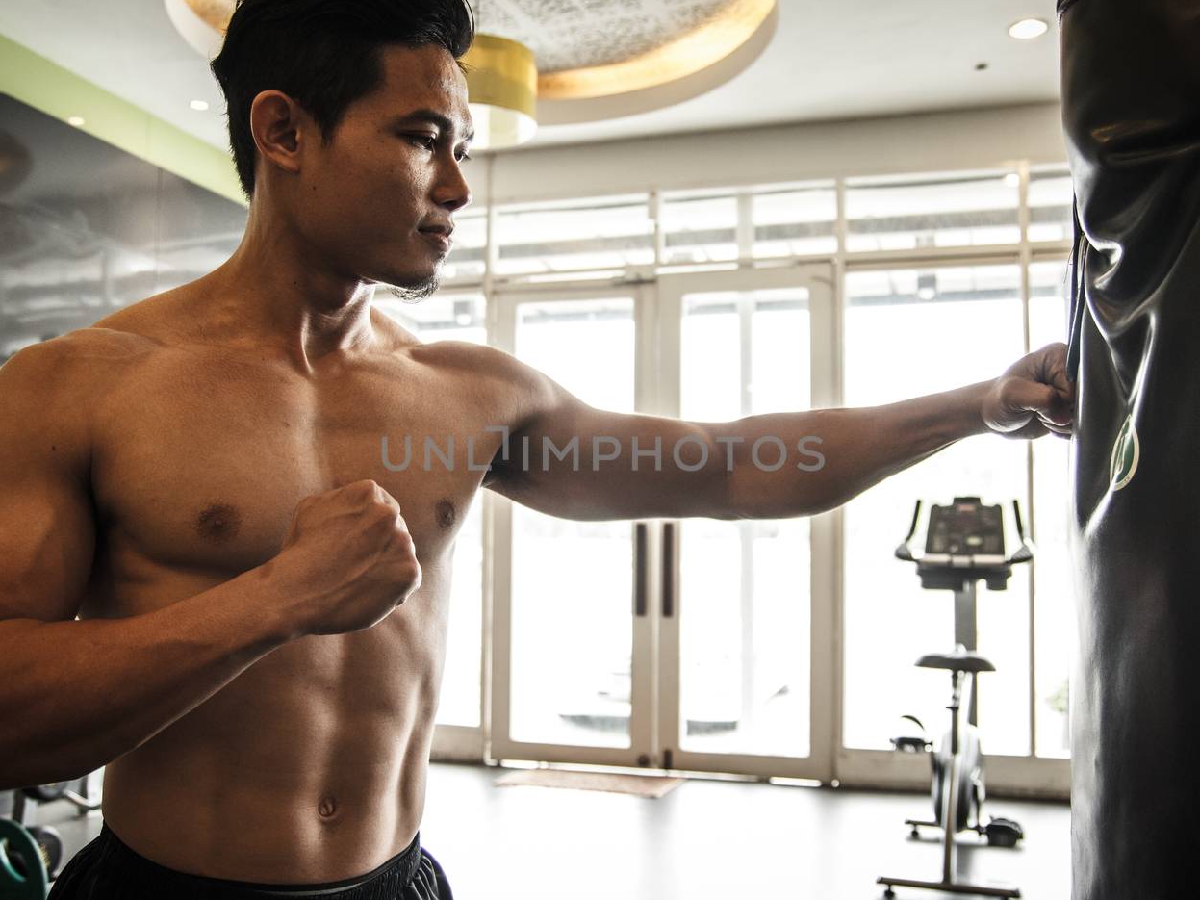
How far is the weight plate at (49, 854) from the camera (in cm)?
373.2
